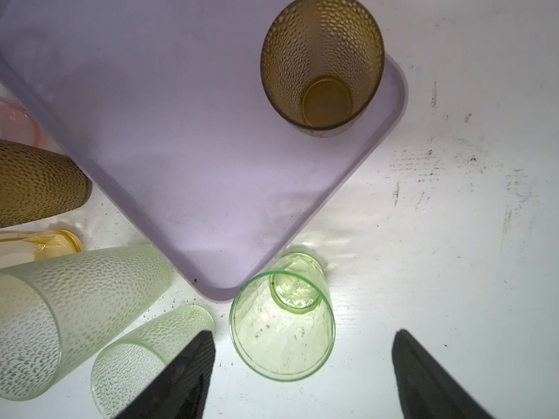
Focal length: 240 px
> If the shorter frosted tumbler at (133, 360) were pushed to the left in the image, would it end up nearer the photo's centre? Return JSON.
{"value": "no"}
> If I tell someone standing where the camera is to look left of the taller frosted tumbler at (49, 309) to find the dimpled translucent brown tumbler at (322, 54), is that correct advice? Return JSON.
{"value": "no"}
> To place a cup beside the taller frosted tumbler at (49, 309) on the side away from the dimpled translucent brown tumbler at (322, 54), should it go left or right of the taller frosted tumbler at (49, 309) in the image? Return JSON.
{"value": "left"}
